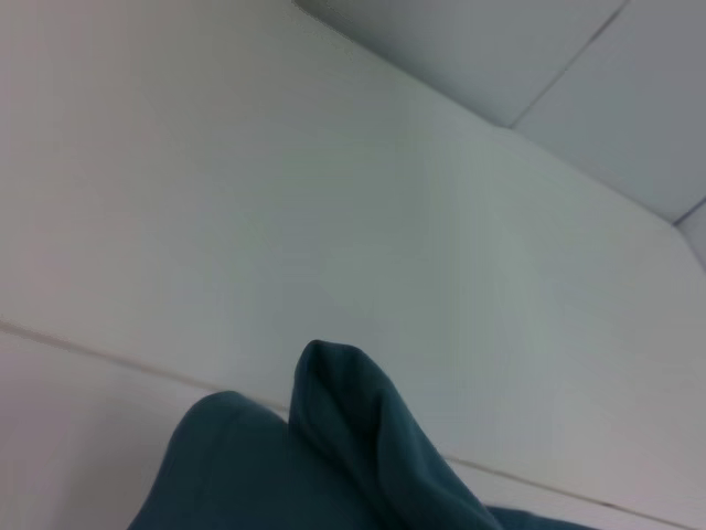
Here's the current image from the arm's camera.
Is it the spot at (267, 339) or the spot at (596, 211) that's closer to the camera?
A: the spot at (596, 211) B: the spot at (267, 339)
B: the spot at (267, 339)
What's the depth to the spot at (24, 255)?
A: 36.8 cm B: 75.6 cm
A: 36.8 cm
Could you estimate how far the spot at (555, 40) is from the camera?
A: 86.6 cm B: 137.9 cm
A: 86.6 cm
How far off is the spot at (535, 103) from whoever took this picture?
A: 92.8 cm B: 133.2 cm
A: 92.8 cm
